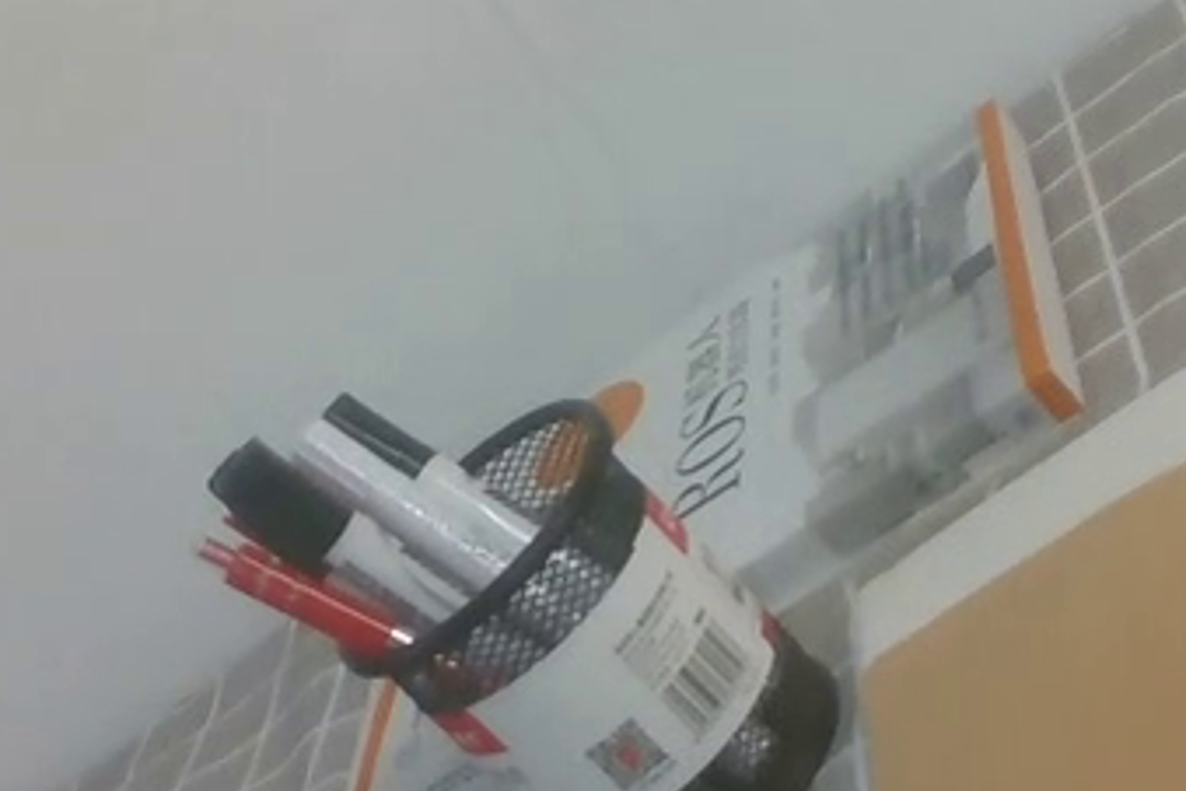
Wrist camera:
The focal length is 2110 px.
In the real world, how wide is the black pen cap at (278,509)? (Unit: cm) 2.1 cm or so.
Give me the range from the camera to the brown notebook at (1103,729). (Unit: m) I'd estimate 0.420 m.
